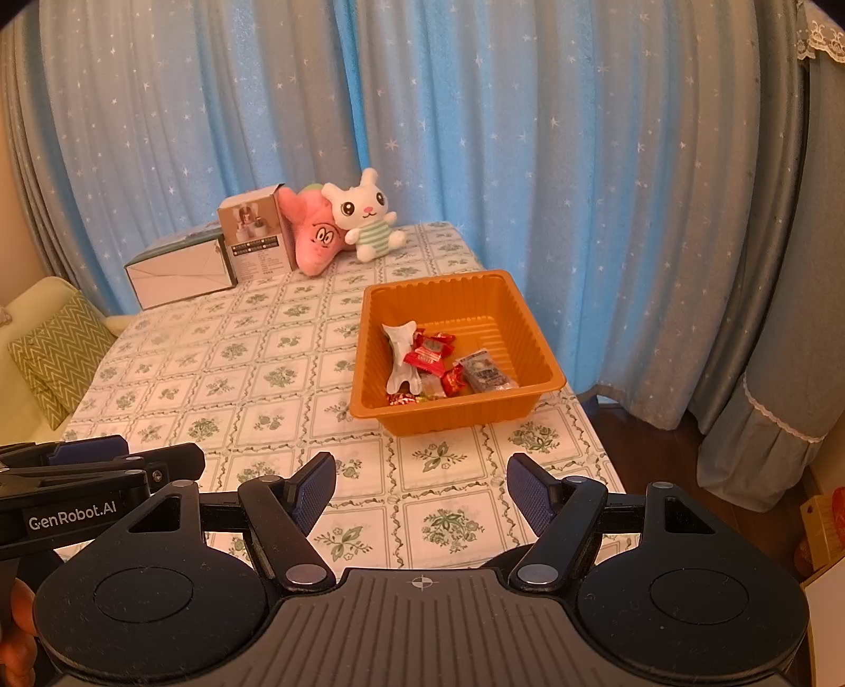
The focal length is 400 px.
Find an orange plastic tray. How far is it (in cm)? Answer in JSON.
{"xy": [478, 298], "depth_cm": 57.9}
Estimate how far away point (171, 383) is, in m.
0.55
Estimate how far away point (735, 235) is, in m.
0.78
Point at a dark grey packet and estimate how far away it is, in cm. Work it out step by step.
Location: (485, 372)
Opposite edges: (472, 388), (496, 365)
Apparent span = sqrt((496 - 472)^2 + (388 - 365)^2) = 33 px
Physical span ≈ 4.0 cm
Distance = focal length * physical span / apparent span = 400 * 4.0 / 33 = 48.5 cm
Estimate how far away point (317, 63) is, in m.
0.70
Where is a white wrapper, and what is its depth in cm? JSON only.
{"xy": [400, 367], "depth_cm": 48.0}
